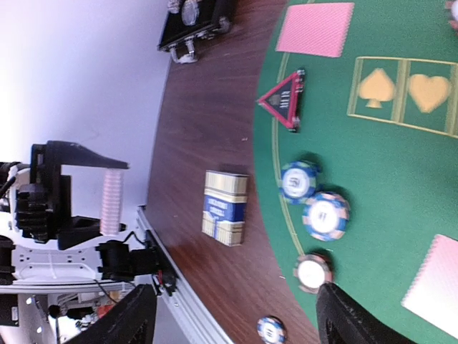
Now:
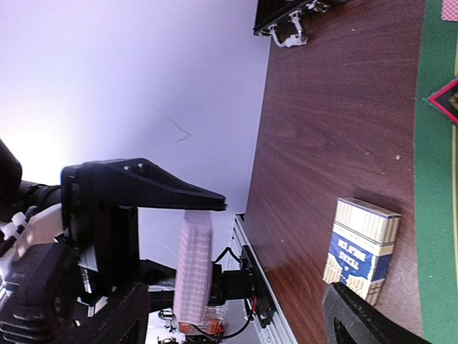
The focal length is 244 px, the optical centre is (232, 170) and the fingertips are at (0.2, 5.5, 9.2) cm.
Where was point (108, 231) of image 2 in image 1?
[57, 184]
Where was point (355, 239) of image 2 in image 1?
[219, 195]
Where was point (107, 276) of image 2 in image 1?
[55, 220]
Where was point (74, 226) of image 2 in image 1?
[37, 178]
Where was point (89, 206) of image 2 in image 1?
[49, 164]
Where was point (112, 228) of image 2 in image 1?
[59, 183]
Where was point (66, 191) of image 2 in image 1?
[34, 159]
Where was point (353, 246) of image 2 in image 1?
[218, 200]
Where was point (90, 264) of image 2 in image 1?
[49, 205]
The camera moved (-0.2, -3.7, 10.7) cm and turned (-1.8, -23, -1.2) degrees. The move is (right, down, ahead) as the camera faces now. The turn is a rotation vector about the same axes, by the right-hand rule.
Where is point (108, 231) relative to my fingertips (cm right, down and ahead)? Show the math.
In image 1: (57, 184)
Lens distortion: too large to triangulate
Estimated depth ≈ 14.2 cm
Right of the camera ≈ -8.2 cm
Down from the camera ≈ 4.0 cm
From the fingertips = (right, down, depth) - fingertips = (-8.2, 4.0, 14.2) - (0.2, 5.5, 9.2) = (-8.4, -1.5, 5.0) cm
Would the fingertips close on that exact spot? no
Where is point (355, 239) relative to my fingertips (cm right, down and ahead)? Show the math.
In image 1: (219, 195)
Lens distortion: too large to triangulate
Estimated depth ≈ 19.0 cm
Right of the camera ≈ 10.8 cm
Down from the camera ≈ 6.1 cm
From the fingertips = (right, down, depth) - fingertips = (10.8, 6.1, 19.0) - (0.2, 5.5, 9.2) = (10.6, 0.6, 9.8) cm
Would the fingertips close on that exact spot? no
